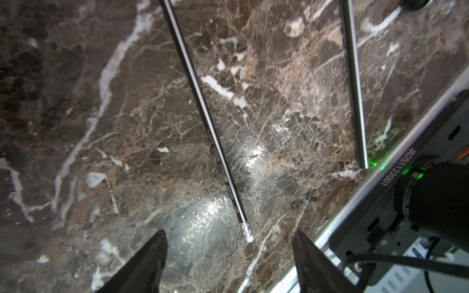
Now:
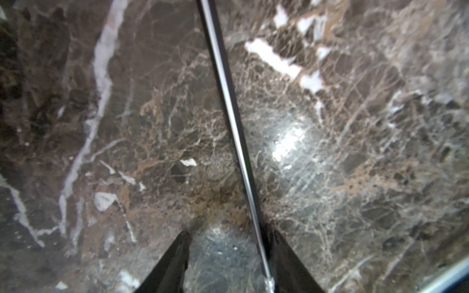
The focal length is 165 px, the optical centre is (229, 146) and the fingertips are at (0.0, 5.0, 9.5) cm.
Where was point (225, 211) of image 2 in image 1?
[188, 185]
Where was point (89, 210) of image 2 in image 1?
[81, 187]
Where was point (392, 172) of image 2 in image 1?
[290, 157]
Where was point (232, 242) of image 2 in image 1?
[193, 208]
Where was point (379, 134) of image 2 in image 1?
[280, 134]
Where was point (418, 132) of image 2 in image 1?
[300, 133]
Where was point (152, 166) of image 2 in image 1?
[136, 152]
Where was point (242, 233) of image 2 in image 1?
[199, 201]
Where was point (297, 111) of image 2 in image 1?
[232, 118]
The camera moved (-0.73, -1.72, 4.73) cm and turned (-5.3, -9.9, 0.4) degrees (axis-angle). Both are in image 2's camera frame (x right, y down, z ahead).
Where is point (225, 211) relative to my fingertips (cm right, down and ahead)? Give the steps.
In image 1: (188, 185)
Lens distortion: small
Without the rotation = (188, 185) rotated by (5.3, 9.9, -0.4) degrees = (218, 169)
Parallax in y = 169 - 211 = -42 px
Pixels from centre = 169 - 146 = 23 px
Depth = (focal length × move down - pixels from centre × move ahead) / parallax = (165 × (-1.72) - 23 × 4.73) / (-42) = (-283.8 - 108.79) / (-42) = -392.59 / (-42) = 9.3 cm
Right of the camera ≈ -0.2 cm
Down from the camera ≈ 3.5 cm
Offset = (right, down, depth) - fingertips = (-0.2, 3.5, 9.3) - (0.0, 5.0, 9.5) = (-0.2, -1.5, -0.2) cm
Between the fingers? maybe
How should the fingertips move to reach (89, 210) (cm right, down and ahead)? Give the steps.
In image 1: (81, 187)
Lens distortion: small
Without the rotation = (81, 187) rotated by (5.3, 9.9, -0.4) degrees = (128, 168)
Parallax in y = 168 - 210 = -42 px
Pixels from centre = 168 - 146 = 22 px
Depth = (focal length × move down - pixels from centre × move ahead) / parallax = (165 × (-1.72) - 22 × 4.73) / (-42) = (-283.8 - 104.06) / (-42) = -387.86 / (-42) = 9.2 cm
Right of the camera ≈ -7.8 cm
Down from the camera ≈ 3.4 cm
Offset = (right, down, depth) - fingertips = (-7.8, 3.4, 9.2) - (0.0, 5.0, 9.5) = (-7.8, -1.6, -0.3) cm
Between the fingers? no
